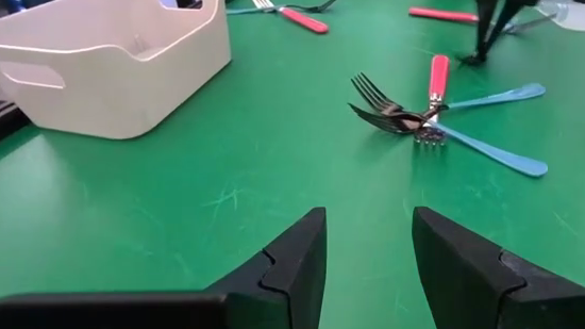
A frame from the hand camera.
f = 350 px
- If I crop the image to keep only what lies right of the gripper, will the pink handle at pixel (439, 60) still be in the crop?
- yes
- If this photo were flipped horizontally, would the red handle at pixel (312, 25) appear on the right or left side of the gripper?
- right
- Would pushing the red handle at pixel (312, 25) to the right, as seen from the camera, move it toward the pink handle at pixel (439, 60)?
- yes
